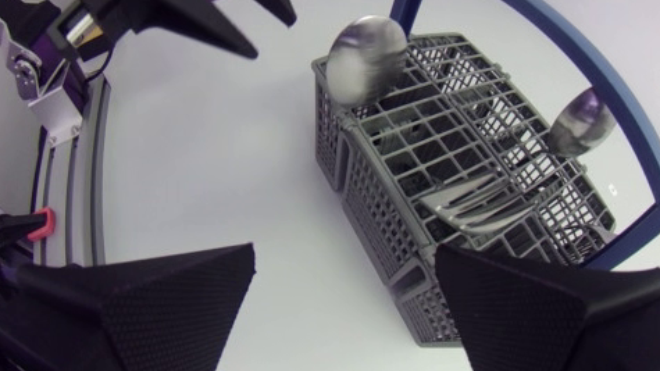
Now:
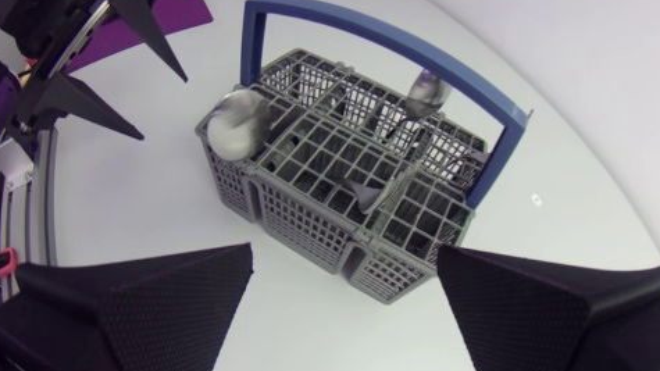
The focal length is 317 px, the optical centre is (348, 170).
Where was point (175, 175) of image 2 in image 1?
[252, 135]
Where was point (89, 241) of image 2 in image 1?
[144, 203]
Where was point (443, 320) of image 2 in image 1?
hidden
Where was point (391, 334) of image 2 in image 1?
hidden
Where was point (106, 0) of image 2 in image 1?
out of view
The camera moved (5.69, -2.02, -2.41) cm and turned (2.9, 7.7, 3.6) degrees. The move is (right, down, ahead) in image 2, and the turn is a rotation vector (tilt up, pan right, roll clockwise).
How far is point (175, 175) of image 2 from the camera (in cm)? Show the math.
Match in image 1: (252, 135)
Lens distortion: too large to triangulate
Estimated depth ≈ 33.6 cm
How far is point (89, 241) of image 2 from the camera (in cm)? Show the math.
Match in image 1: (144, 203)
Lens distortion: too large to triangulate
Estimated depth ≈ 26.4 cm
